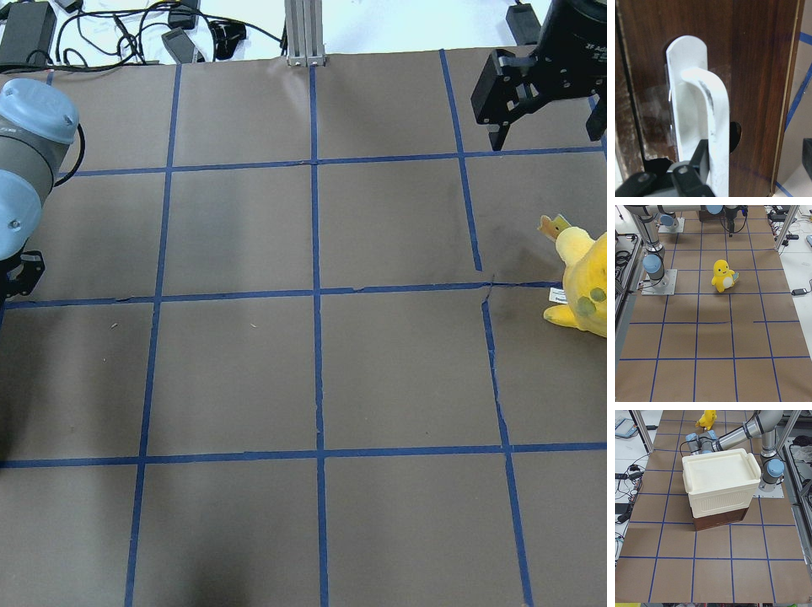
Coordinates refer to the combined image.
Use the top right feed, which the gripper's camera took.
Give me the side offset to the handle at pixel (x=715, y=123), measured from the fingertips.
27 mm left
